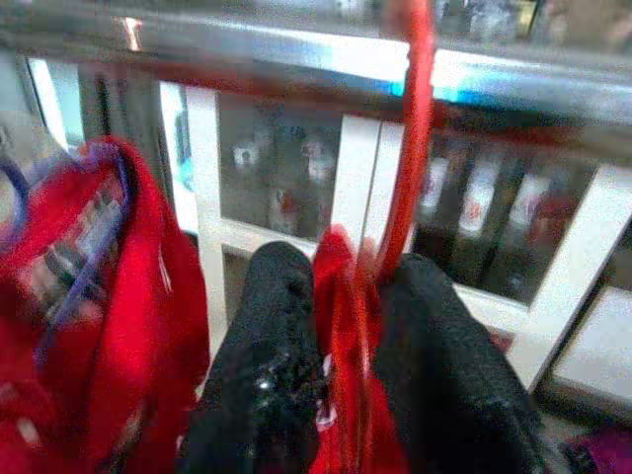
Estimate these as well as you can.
true distance pixel <351, 139> to pixel <471, 212>: 26 cm
distance from camera to pixel <351, 139>: 69 cm
pixel <578, 300> depth from viewpoint: 67 cm
depth at pixel <387, 277>: 9 cm
pixel <302, 302> z-depth: 7 cm
how much farther pixel <342, 188> is than pixel <588, 197>: 16 cm
pixel <471, 212> depth value: 72 cm
